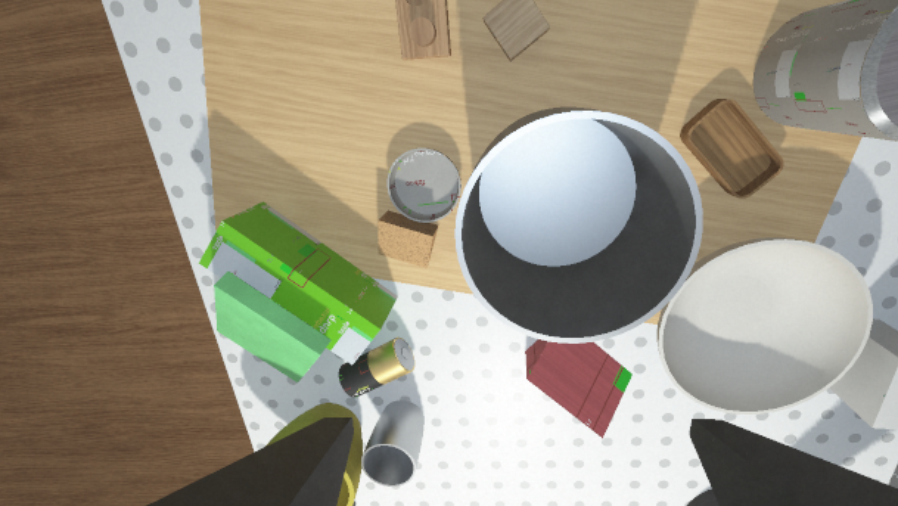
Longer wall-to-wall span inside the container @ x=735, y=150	6.4 cm
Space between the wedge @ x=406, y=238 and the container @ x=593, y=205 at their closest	3.3 cm
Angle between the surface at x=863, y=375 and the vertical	0°
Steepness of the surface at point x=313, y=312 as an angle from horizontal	0°
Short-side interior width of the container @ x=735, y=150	3.4 cm
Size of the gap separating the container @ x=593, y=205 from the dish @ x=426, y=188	1.0 cm
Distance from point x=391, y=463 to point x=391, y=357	11.1 cm
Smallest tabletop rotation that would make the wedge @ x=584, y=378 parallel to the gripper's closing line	40°
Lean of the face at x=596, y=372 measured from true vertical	49°
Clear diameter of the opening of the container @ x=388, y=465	4.4 cm
